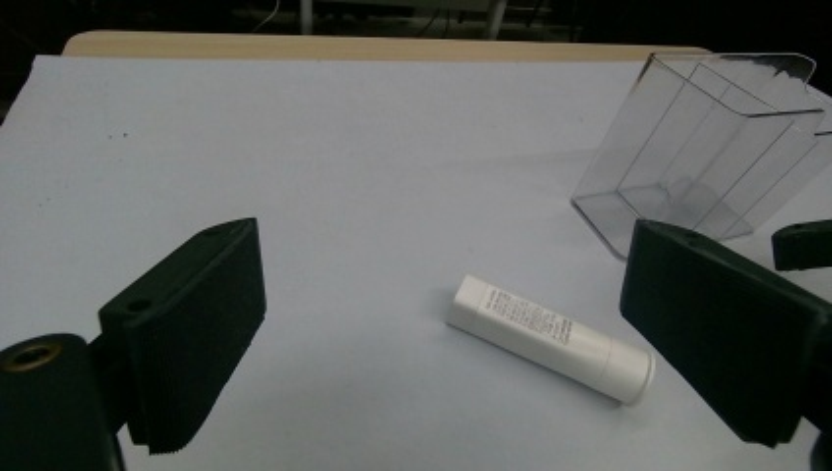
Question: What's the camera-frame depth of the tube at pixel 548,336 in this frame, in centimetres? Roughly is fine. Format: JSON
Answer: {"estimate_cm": 19}

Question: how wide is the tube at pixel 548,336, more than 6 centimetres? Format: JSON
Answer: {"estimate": false}

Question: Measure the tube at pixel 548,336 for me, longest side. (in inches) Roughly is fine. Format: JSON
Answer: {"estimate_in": 4}

